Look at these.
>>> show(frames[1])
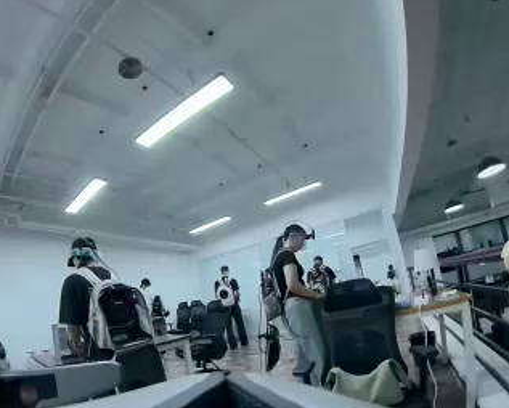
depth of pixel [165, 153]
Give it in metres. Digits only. 4.20
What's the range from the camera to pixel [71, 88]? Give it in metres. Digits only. 2.43
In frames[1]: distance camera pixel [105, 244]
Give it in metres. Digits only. 4.78
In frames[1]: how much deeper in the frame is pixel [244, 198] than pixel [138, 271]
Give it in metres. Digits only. 1.12
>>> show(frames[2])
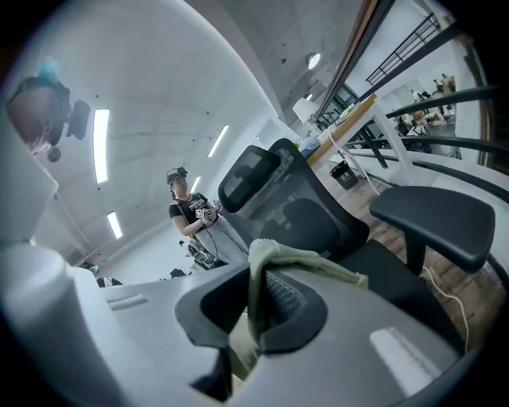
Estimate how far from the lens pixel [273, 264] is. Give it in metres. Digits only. 0.09
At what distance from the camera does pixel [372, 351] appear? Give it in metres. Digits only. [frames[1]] 1.14
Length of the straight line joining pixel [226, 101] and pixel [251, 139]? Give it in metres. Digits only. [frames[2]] 1.61
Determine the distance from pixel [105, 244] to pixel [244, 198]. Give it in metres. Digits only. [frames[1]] 3.57
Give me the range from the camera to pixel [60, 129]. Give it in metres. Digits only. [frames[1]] 2.89
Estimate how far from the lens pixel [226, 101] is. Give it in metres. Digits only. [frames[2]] 3.19
